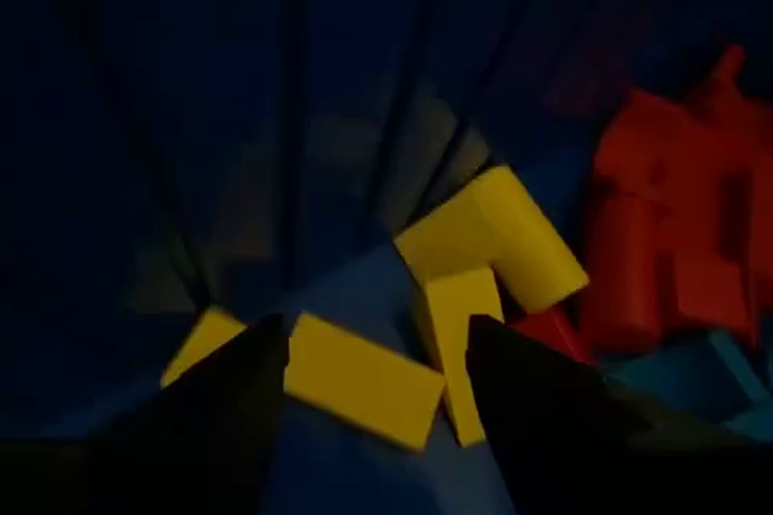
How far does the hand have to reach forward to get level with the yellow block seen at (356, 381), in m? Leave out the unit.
0.059
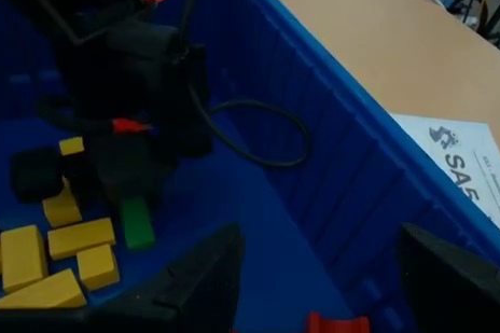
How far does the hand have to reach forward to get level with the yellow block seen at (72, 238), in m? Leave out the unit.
0.218
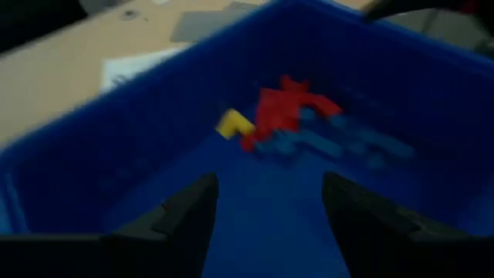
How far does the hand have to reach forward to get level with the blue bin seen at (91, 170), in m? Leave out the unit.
0.258
